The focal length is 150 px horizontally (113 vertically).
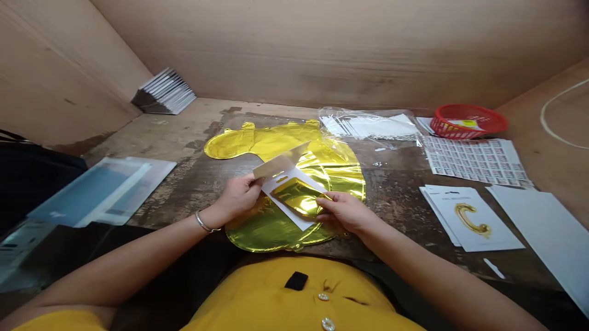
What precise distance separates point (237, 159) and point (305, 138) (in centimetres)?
21.4

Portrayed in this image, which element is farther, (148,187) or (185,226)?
(148,187)

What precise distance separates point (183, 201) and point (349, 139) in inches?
19.11

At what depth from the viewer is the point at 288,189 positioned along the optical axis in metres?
0.320

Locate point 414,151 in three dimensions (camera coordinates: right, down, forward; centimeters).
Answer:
(36.4, -5.6, 41.9)

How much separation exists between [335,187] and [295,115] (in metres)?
0.362

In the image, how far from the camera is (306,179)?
1.158 feet

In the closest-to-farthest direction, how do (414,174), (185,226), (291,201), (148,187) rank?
1. (185,226)
2. (291,201)
3. (148,187)
4. (414,174)

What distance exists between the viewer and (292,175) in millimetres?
361

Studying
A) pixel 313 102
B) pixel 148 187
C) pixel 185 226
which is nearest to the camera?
pixel 185 226

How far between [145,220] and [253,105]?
542 mm

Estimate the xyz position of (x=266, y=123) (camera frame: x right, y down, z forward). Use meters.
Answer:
(-0.071, -0.187, 0.490)

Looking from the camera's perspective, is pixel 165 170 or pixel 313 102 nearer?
pixel 165 170

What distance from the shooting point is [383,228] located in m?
0.214

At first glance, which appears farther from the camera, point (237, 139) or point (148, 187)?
point (237, 139)

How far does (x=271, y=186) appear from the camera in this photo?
34.2 centimetres

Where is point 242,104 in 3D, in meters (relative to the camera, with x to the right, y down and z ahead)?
(-0.172, -0.308, 0.555)

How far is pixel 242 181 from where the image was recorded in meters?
0.266

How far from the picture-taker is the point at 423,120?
20.26 inches

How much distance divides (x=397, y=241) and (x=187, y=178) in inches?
17.44

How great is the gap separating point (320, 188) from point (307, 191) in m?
0.039

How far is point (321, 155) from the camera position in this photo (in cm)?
44.9

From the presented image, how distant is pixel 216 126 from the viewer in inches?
18.83
